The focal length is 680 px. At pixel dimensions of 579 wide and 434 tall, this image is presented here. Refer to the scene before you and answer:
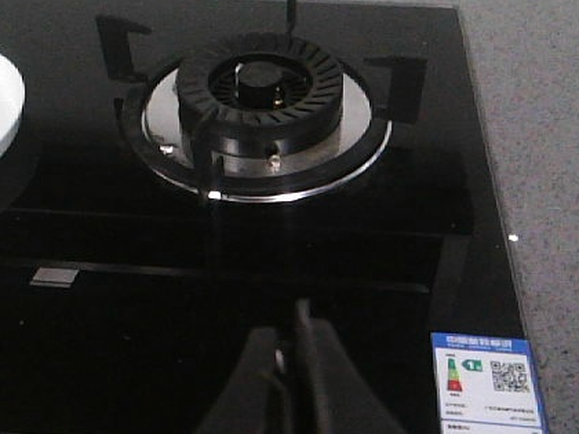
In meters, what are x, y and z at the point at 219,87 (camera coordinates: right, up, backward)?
(-0.045, 0.084, -0.435)

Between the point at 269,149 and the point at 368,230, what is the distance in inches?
3.09

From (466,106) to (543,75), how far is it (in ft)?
0.264

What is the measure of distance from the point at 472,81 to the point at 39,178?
30.3 centimetres

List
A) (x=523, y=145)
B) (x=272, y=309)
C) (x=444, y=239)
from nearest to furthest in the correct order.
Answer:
(x=272, y=309) < (x=444, y=239) < (x=523, y=145)

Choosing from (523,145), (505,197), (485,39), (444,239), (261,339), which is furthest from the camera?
(485,39)

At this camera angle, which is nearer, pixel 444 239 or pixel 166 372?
pixel 166 372

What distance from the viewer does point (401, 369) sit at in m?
0.318

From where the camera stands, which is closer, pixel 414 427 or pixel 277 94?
pixel 414 427

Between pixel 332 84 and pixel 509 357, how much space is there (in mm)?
198

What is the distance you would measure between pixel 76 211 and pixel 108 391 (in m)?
0.121

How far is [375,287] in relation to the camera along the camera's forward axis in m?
0.352

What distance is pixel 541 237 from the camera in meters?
0.387

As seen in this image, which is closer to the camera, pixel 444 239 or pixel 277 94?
pixel 444 239

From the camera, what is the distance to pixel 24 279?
35.5 centimetres

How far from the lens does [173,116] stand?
444 mm

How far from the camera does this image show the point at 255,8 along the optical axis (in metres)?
0.565

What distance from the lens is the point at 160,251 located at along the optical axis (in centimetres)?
36.9

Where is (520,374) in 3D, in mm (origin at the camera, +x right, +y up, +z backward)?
(105, -72, -317)

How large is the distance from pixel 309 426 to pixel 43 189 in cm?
35.0

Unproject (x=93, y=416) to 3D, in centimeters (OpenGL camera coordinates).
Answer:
(-8.7, -8.8, -30.3)

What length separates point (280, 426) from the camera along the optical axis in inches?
3.47

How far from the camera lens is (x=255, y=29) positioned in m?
0.538
